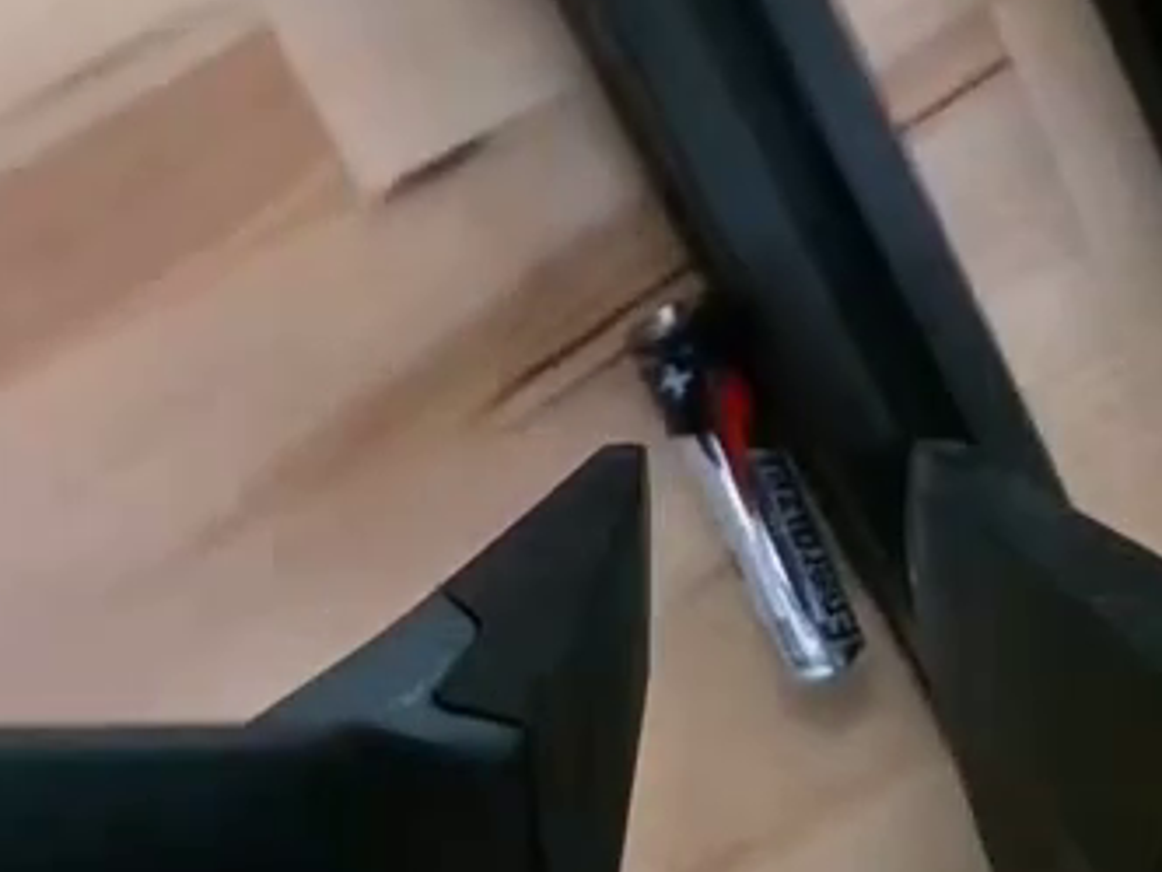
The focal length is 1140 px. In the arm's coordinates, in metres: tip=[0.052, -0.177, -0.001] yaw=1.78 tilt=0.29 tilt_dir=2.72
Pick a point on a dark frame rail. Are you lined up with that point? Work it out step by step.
Dark frame rail: pixel (736, 190)
Going straight down, the gripper lands at: (760, 450)
Offset right in the image ≈ -0.005 m
Offset up in the image ≈ 0.028 m
Image right, in the arm's axes = (cos(yaw), sin(yaw)) = (cos(1.78), sin(1.78)) = (-0.208, 0.978)
Image up, in the arm's axes = (-sin(yaw), cos(yaw)) = (-0.978, -0.208)
Move = offset right · image right + offset up · image up = -0.005 · (-0.208, 0.978) + 0.028 · (-0.978, -0.208) = (-0.026, -0.011) m
Target = tip + move = (0.052, -0.177) + (-0.026, -0.011) = (0.026, -0.188) m
Distance to move = √((-0.026)² + (-0.011)²) = 0.028 m
Lined up (within 0.02 m)? 0.028 ≥ 0.02, so no
